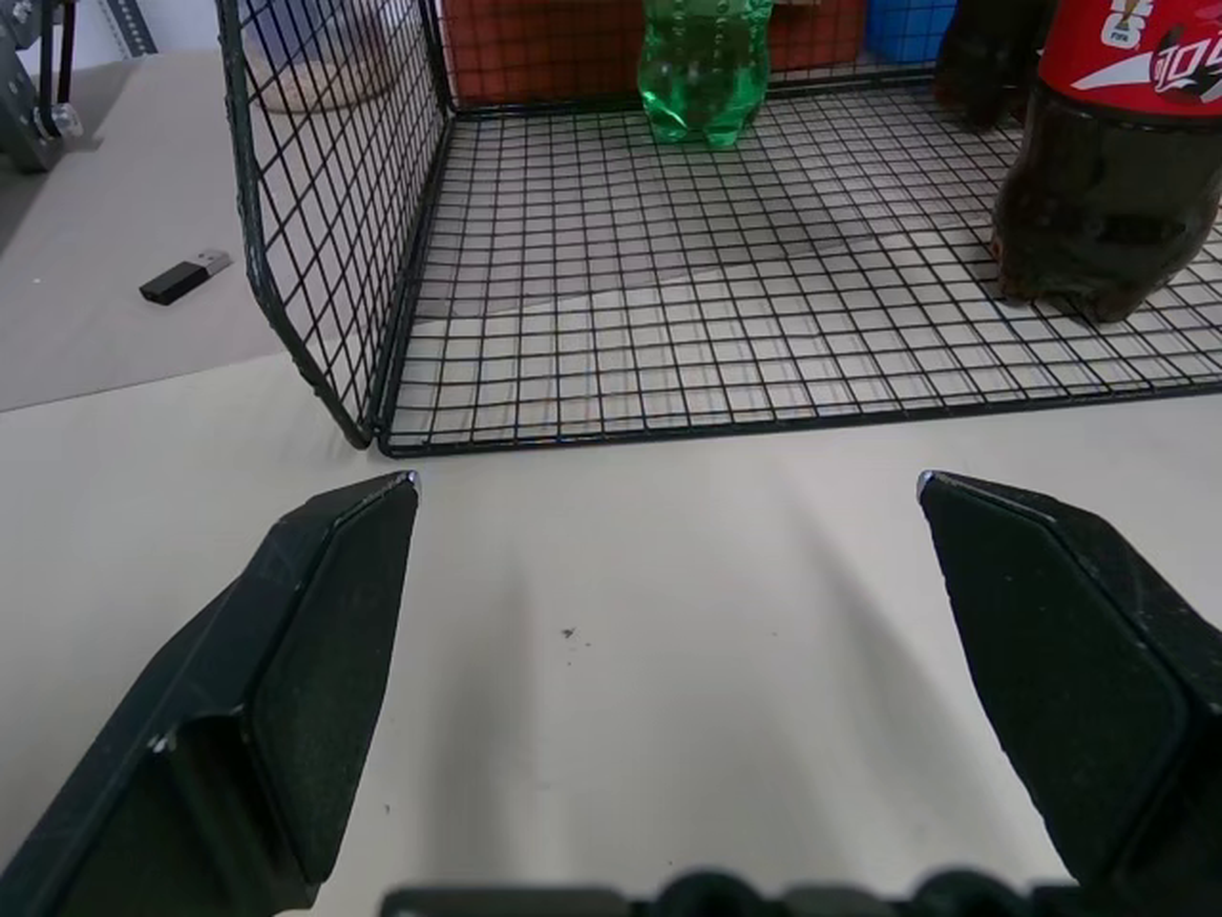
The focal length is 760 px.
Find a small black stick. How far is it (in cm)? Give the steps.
Pixel: (184, 281)
Opposite edges: (149, 299), (225, 252)
Apparent size = √((225 − 149)² + (299 − 252)²) = 89 px
True size ≈ 3.6 cm
Depth = focal length × true size / apparent size = 760 × 3.6 / 89 = 30.7 cm
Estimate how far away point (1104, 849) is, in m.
0.07
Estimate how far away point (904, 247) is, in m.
0.29
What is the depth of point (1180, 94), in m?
0.19
